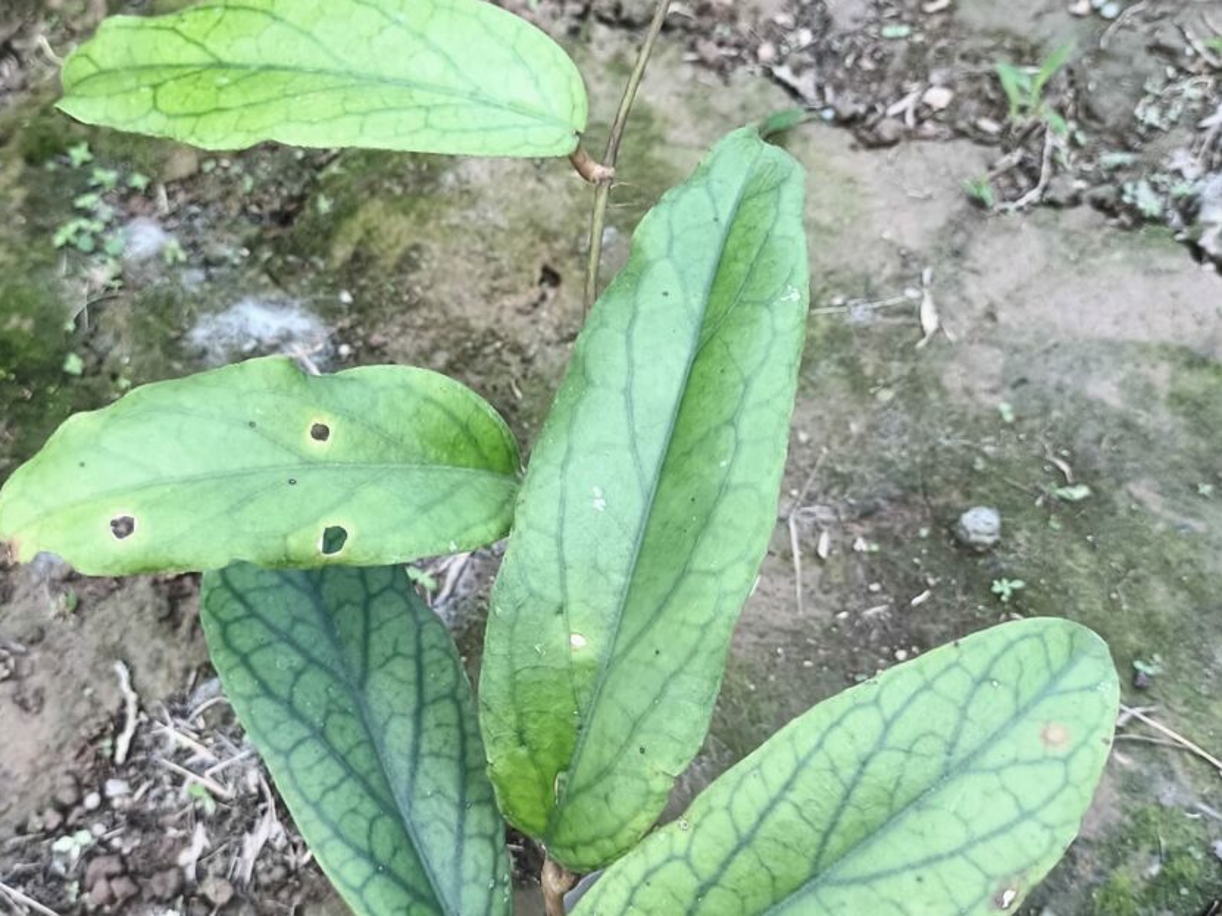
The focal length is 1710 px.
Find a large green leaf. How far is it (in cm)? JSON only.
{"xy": [650, 510], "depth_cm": 32.2}
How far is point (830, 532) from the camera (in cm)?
45.8
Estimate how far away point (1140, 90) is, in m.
0.51
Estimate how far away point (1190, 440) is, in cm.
46.2
